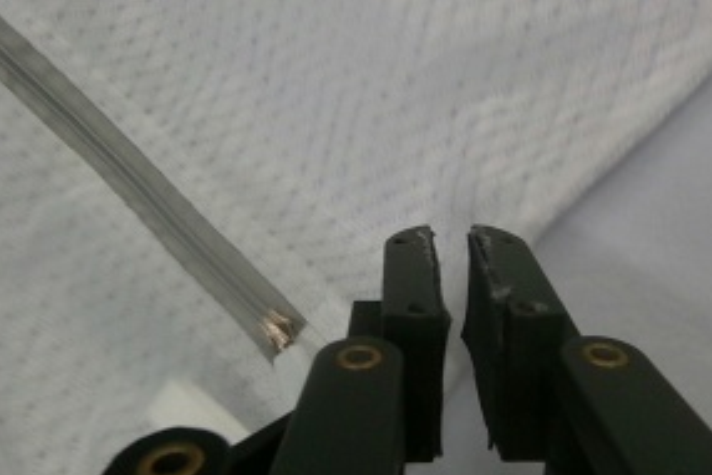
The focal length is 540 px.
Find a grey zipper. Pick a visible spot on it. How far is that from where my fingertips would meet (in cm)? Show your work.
Where the fingertips would meet: pixel (462, 287), depth ≈ 11.2 cm
Grey zipper: pixel (212, 262), depth ≈ 13.5 cm
Ahead = object depth - fingertip depth = 13.5 - 11.2 = 2.3 cm
Right of the fingertips ≈ -6.1 cm
Down from the fingertips ≈ -0.5 cm
Distance = √(ahead² + right² + down²) = √(2.3² + (-6.1)² + (-0.5)²) = 6.5 cm
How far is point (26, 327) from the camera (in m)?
0.143
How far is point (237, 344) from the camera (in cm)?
12.2
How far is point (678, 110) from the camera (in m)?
0.132
